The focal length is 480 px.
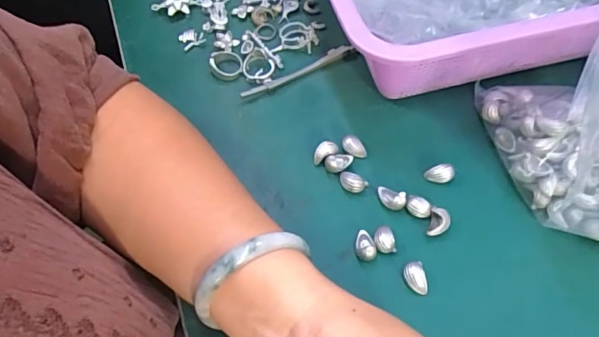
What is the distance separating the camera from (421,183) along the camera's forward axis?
33.6 cm

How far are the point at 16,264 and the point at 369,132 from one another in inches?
9.83

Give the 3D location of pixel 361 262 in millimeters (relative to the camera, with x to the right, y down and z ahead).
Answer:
(39, 60, 306)

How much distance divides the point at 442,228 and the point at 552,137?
9.6 cm

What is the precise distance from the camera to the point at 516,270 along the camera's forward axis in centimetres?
30.2

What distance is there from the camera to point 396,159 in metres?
0.343

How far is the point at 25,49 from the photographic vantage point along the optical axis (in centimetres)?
24.1

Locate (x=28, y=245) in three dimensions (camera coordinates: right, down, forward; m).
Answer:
(-0.108, 0.031, 0.188)

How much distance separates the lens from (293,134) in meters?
0.362

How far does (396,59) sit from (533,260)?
0.504ft

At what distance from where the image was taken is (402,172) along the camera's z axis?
1.109 ft

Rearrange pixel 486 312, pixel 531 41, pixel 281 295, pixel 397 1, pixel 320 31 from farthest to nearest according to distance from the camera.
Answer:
1. pixel 320 31
2. pixel 397 1
3. pixel 531 41
4. pixel 486 312
5. pixel 281 295

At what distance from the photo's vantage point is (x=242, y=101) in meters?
0.378

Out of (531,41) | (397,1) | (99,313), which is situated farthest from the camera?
(397,1)

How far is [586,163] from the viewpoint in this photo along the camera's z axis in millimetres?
307

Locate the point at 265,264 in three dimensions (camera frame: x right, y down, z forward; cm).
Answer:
(-1.7, 4.7, 23.3)

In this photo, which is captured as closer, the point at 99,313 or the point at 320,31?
the point at 99,313

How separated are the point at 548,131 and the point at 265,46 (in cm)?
22.4

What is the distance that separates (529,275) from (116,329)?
24.2cm

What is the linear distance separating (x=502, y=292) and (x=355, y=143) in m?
0.136

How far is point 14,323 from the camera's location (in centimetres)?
16.4

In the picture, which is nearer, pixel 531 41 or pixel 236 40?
pixel 531 41
